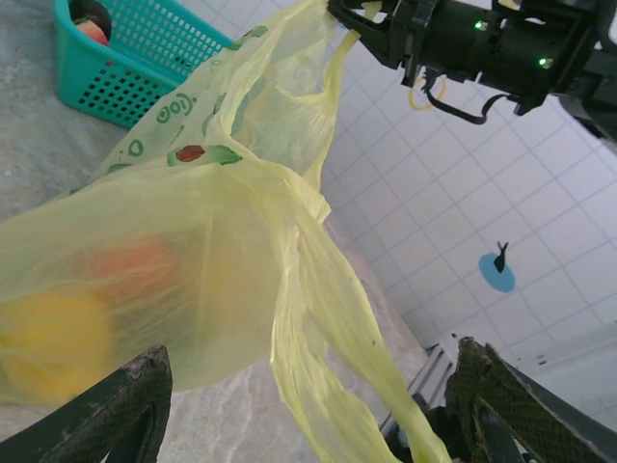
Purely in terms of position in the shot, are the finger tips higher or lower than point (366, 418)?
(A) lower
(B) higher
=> (B) higher
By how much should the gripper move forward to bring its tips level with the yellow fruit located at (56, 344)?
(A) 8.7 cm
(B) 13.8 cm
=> (A) 8.7 cm
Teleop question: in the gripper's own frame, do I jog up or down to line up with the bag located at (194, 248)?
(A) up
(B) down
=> (B) down
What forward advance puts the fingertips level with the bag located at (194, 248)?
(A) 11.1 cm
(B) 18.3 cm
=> (A) 11.1 cm
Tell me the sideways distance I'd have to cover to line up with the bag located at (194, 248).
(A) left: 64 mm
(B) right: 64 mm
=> (A) left: 64 mm
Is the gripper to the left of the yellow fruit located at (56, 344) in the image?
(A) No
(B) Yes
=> (A) No
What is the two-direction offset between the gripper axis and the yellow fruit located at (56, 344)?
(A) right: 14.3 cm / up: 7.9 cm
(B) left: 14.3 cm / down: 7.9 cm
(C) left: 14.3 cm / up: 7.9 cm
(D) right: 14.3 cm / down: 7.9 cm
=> (B) left: 14.3 cm / down: 7.9 cm
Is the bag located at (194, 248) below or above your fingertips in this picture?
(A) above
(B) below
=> (A) above
